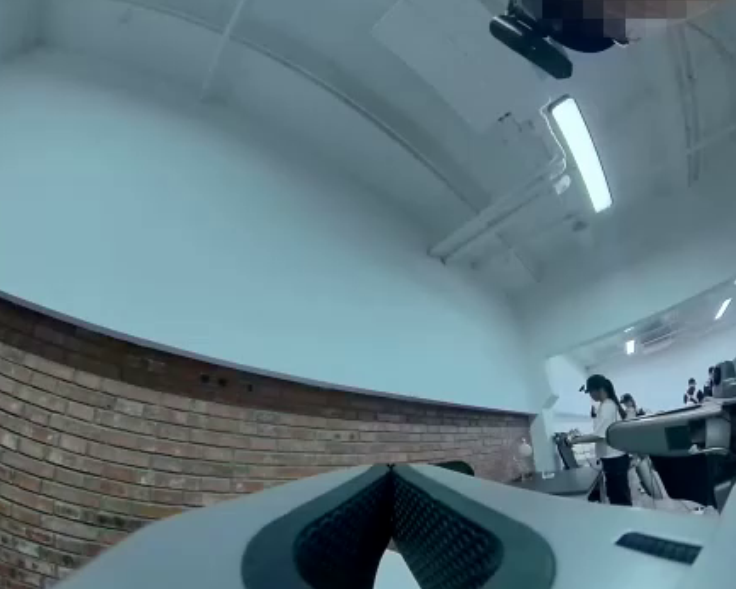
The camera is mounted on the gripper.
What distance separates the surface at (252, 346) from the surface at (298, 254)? 0.61 m
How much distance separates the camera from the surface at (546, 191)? 1.82 m
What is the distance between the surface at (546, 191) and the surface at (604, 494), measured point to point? 2.91 m
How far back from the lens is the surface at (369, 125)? 1.92 m
